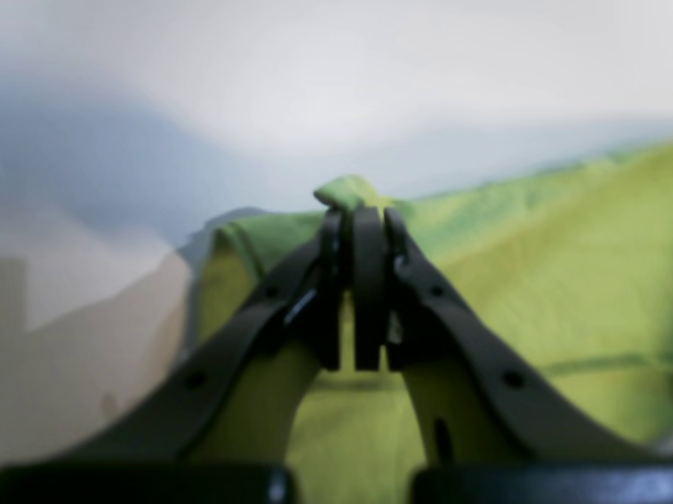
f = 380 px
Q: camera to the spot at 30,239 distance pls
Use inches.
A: Around 5.8 inches.
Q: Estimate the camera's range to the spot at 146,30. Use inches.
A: Around 5.9 inches.
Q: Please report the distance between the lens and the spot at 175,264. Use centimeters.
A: Around 16.6 centimeters.
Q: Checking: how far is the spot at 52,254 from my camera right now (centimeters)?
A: Around 15.1 centimeters.
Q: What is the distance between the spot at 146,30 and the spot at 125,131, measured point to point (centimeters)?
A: Around 3.9 centimeters.
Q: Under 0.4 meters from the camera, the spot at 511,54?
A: Yes.
